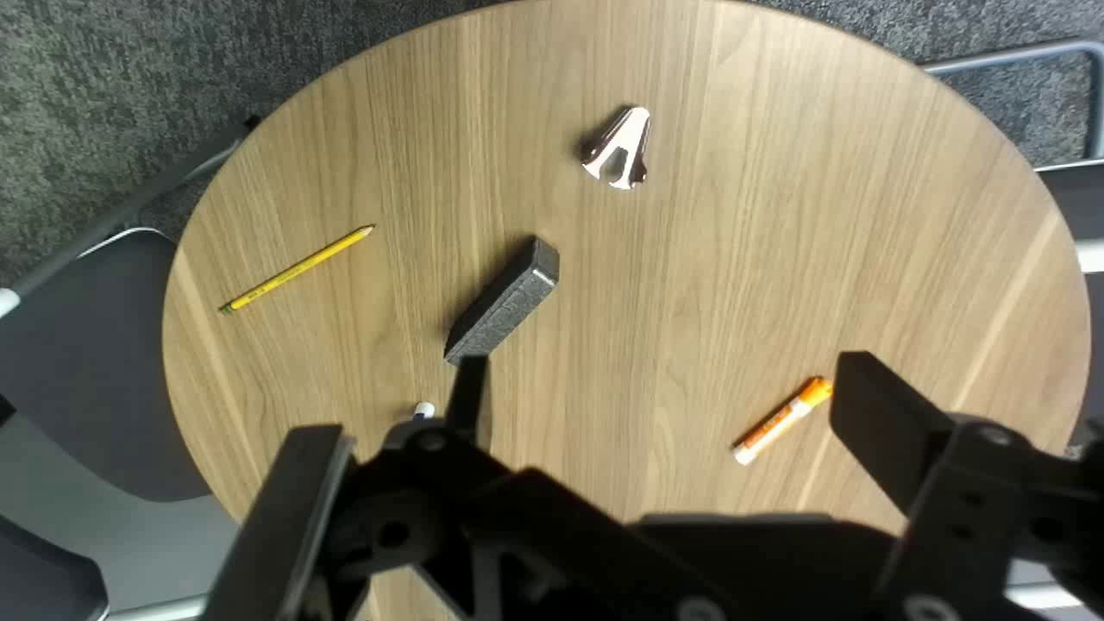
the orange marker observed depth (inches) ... 23.7
